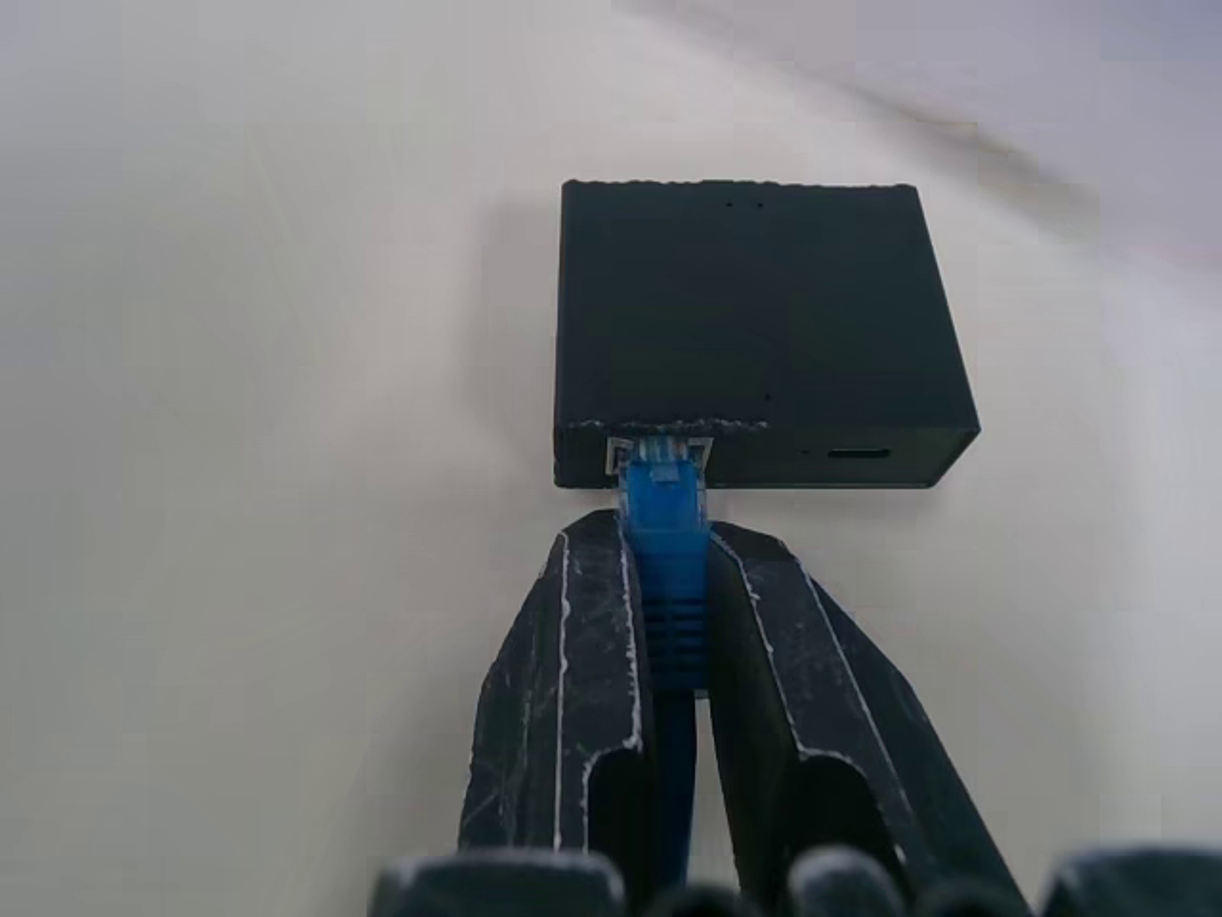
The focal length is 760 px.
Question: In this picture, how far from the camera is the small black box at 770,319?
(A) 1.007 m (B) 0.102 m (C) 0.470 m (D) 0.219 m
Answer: (B) 0.102 m

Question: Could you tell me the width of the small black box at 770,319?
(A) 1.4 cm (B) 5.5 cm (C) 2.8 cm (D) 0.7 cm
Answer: (B) 5.5 cm

